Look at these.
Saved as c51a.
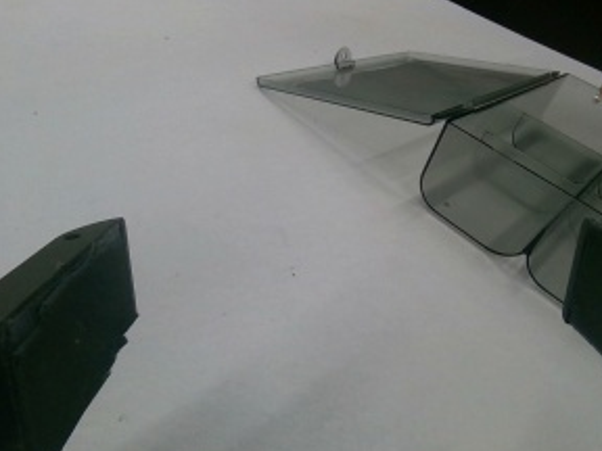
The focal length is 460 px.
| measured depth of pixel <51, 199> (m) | 0.173 |
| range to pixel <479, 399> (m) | 0.153 |
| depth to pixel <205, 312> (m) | 0.152 |
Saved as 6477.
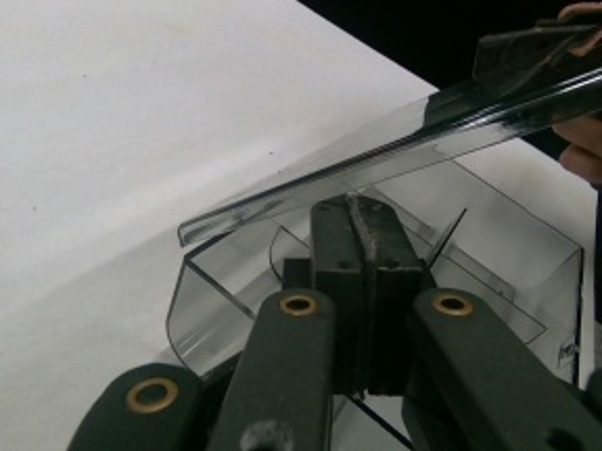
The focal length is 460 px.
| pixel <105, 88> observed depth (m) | 0.260 |
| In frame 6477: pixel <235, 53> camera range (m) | 0.369 |
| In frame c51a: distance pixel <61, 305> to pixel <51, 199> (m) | 0.120 |
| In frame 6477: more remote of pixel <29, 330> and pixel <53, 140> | pixel <53, 140> |
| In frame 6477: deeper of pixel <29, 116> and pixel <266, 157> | pixel <266, 157> |
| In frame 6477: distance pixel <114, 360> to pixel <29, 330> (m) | 0.028 |
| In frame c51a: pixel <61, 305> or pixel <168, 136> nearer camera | pixel <61, 305> |
